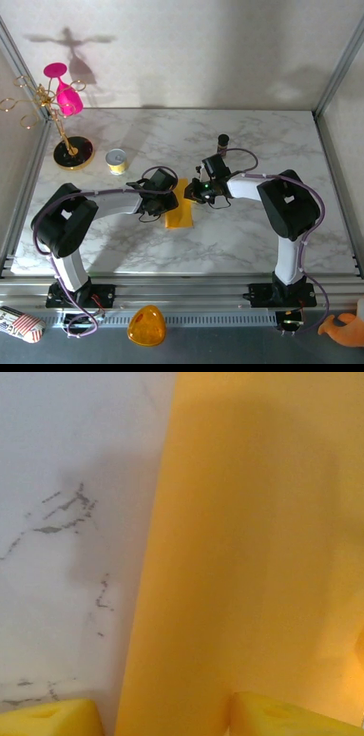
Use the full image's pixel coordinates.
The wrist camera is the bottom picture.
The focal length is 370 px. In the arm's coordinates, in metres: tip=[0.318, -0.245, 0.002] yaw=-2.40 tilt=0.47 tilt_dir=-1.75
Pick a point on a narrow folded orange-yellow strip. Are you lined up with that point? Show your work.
Narrow folded orange-yellow strip: at (280, 557)
Going straight down, the gripper lands at: (158, 710)
Offset right in the picture ~ 0.032 m
Offset up in the picture ~ 0.037 m
Picture right, in the arm's axes = (cos(yaw), sin(yaw)) = (cos(-2.40), sin(-2.40)) = (-0.737, -0.675)
Picture up, in the arm's axes = (-sin(yaw), cos(yaw)) = (0.675, -0.737)
Move = offset right * picture right + offset up * picture up = 0.032 * (-0.737, -0.675) + 0.037 * (0.675, -0.737) = (0.001, -0.049) m
Goal = tip + move = (0.318, -0.245) + (0.001, -0.049) = (0.319, -0.294) m
Distance to move = sqrt(0.001**2 + (-0.049)**2) = 0.049 m
Lined up (within 0.02 m)? 0.049 >= 0.02, so no
